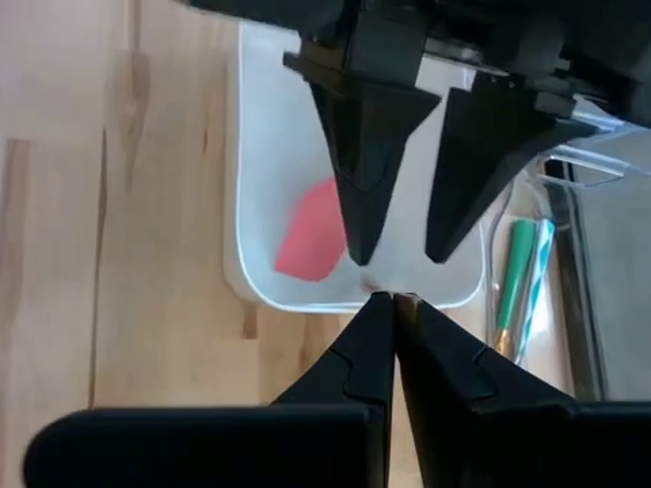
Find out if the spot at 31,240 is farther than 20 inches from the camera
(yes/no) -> No
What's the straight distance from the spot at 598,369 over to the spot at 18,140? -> Around 17.2 inches
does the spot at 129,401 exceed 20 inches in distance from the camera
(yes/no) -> No
